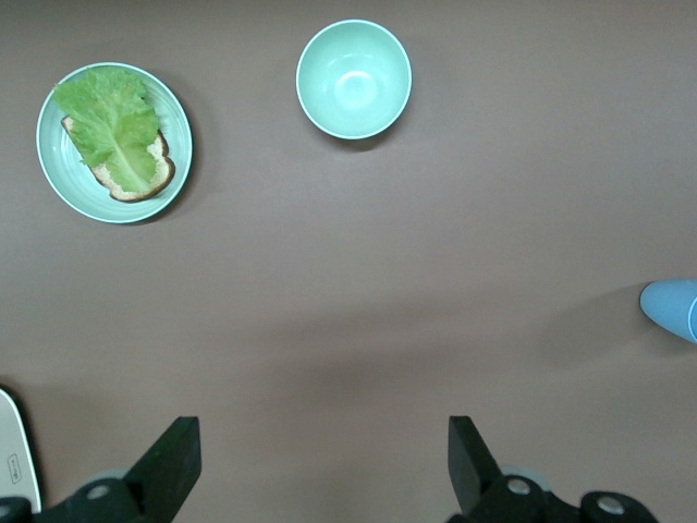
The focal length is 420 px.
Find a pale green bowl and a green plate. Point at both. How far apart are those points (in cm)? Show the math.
Pale green bowl: at (354, 70), depth ≈ 52.0 cm
Green plate: at (69, 174), depth ≈ 54.4 cm
Gap in the image plane ≈ 39.1 cm
Depth gap = 54.4 - 52.0 = 2.4 cm
Total distance = √(gap in the image plane² + depth gap²) = √(39.1² + 2.4²) = 39.2 cm
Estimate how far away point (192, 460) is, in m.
0.14
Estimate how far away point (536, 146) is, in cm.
53.9
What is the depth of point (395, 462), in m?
0.59
